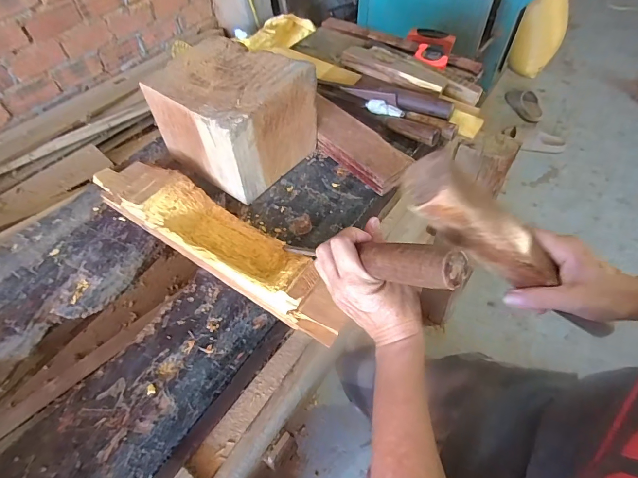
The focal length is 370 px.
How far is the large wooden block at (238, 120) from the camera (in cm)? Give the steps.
Endpoints: (140, 86), (316, 86)
Actual span ≈ 26.8 cm
Apparent span = 316 − 140 = 176 px
Depth = focal length × actual span / apparent span = 370 × 26.8 / 176 = 56.3 cm
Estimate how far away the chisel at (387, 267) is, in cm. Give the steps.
Endpoints: (284, 249), (468, 272)
Actual span ≈ 18.8 cm
Apparent span = √((468 − 284)² + (272 − 249)²) = 185 px
Depth = focal length × actual span / apparent span = 370 × 18.8 / 185 = 37.6 cm
